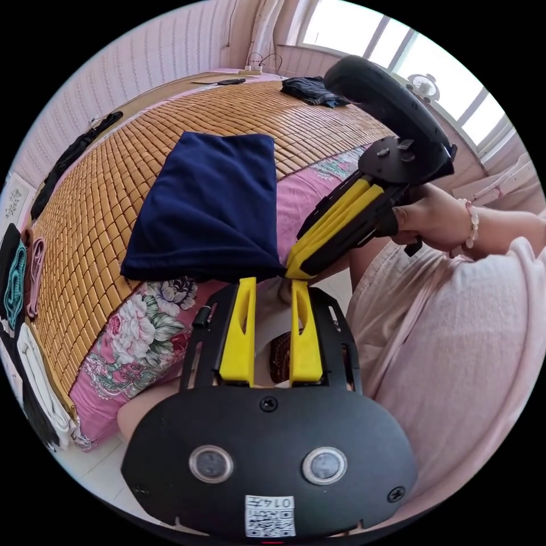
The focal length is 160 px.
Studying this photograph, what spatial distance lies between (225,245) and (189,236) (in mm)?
55

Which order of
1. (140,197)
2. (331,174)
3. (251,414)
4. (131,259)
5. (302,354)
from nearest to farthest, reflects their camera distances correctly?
(251,414)
(302,354)
(131,259)
(140,197)
(331,174)

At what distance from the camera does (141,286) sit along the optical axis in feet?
0.661

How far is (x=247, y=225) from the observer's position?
23.2cm

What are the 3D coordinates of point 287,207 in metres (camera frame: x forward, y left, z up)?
(0.275, -0.024, 0.129)

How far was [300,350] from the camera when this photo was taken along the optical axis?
71mm

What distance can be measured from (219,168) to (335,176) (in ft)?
0.869

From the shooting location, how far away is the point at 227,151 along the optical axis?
0.262 metres

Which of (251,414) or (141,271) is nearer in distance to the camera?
(251,414)

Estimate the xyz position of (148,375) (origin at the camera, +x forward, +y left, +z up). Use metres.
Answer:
(0.194, 0.218, -0.169)

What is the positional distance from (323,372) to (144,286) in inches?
10.48

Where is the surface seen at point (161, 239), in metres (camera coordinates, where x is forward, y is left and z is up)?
(0.191, 0.161, 0.055)

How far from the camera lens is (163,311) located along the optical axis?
202 mm

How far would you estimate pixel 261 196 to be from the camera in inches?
9.52

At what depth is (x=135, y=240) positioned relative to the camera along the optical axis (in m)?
0.189

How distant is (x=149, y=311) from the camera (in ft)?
0.644

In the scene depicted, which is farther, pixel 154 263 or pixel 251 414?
pixel 154 263

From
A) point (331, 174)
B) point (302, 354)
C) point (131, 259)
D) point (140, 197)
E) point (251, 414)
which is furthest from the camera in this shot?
point (331, 174)

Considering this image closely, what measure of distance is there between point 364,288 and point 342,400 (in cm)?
23.9

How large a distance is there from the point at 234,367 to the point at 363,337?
0.213 m

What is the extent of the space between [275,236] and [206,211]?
115mm

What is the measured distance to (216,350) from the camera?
68 millimetres

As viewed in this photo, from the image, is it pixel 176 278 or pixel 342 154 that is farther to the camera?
pixel 342 154
